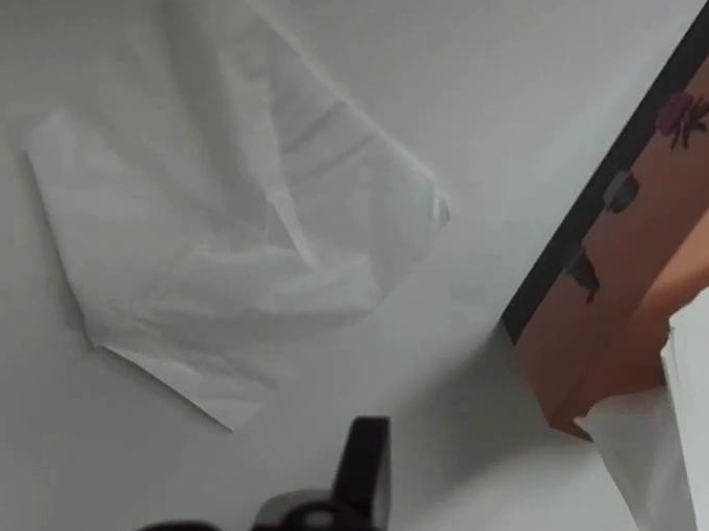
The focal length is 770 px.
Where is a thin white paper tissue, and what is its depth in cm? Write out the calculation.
Pixel: (220, 253)
Endpoints: (85, 329), (336, 83)
Apparent span = sqrt((336 - 85)^2 + (329 - 83)^2) = 351 px
Actual span: about 21.2 cm
Depth = focal length * actual span / apparent span = 770 * 21.2 / 351 = 46.5 cm
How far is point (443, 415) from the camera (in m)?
0.550
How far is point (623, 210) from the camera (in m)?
0.418
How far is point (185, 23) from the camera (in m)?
0.392
